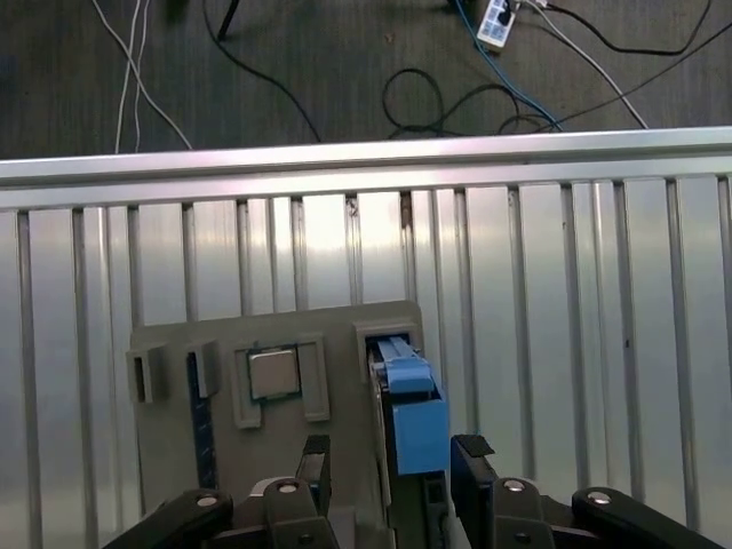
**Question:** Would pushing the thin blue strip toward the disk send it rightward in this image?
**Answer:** yes

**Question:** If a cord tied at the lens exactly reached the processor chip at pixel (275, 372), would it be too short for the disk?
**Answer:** no

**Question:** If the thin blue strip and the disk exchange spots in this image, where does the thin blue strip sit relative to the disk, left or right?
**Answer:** right

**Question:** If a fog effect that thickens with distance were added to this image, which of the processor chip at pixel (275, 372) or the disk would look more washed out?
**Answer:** the processor chip

